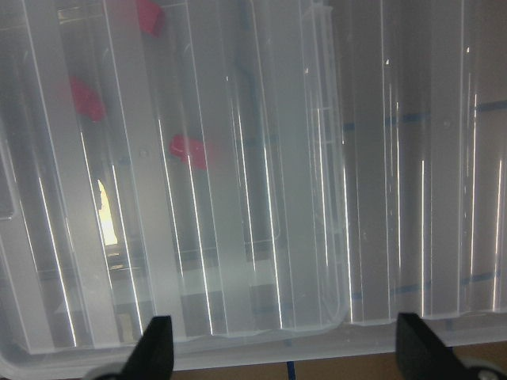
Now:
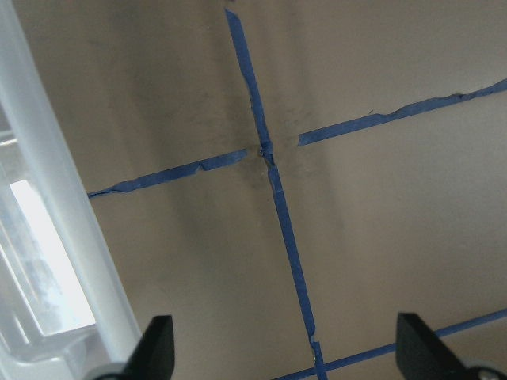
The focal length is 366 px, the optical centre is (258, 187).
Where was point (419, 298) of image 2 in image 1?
out of view
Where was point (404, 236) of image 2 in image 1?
out of view
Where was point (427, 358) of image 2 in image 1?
on the gripper
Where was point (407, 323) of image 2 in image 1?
on the gripper
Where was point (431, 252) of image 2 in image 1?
out of view
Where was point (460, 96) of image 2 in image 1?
out of view
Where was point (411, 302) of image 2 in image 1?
out of view
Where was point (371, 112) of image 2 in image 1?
out of view
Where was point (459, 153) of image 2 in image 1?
out of view
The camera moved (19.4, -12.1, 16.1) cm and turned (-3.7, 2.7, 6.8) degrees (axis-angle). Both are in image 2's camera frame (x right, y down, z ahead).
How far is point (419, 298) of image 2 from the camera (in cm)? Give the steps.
Match in image 1: out of view, so can't triangulate
Depth by eye ≈ 37.4 cm
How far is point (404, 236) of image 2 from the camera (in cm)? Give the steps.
Match in image 1: out of view, so can't triangulate
Depth by eye ≈ 35.3 cm
